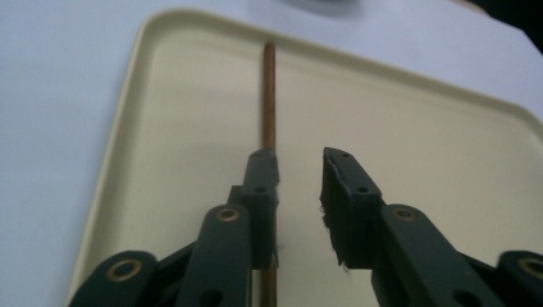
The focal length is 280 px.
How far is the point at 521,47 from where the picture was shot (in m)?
0.441

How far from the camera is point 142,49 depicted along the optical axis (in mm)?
145

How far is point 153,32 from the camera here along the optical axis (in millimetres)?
156

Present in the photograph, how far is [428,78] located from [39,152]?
10.67 inches

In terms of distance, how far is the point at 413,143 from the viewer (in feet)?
0.674

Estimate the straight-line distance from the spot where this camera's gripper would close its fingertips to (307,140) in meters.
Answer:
0.059

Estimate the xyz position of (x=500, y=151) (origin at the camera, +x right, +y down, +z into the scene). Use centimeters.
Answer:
(20.5, -0.2, 24.8)

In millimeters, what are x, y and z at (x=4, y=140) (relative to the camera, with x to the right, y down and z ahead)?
(-108, -6, 112)

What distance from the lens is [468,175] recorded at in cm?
21.2

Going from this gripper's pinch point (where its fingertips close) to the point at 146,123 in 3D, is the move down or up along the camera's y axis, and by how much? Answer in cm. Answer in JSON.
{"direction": "up", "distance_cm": 2.2}

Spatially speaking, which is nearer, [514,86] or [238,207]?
[238,207]

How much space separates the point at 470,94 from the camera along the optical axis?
0.259 m

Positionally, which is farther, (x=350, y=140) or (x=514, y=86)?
(x=514, y=86)

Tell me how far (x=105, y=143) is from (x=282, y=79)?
11.2 centimetres

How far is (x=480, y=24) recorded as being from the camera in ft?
1.392

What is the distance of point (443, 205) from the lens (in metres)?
0.185

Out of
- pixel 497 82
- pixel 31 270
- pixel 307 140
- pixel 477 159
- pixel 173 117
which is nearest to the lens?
pixel 31 270

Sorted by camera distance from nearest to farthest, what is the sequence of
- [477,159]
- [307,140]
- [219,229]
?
1. [219,229]
2. [307,140]
3. [477,159]

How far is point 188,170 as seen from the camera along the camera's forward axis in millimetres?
131

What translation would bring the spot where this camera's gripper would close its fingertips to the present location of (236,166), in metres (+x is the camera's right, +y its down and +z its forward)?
(-0.027, -0.001, 0.028)

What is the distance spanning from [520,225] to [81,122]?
29.3 cm

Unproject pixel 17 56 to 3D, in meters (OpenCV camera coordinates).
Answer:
(-0.121, -0.046, 0.132)

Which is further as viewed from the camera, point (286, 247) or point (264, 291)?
point (286, 247)

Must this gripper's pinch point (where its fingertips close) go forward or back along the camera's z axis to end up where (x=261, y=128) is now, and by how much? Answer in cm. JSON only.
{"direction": "forward", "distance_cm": 4.6}

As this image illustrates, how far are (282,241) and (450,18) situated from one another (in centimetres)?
42.5

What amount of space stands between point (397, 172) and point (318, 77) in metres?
0.086

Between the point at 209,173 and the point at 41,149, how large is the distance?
0.069m
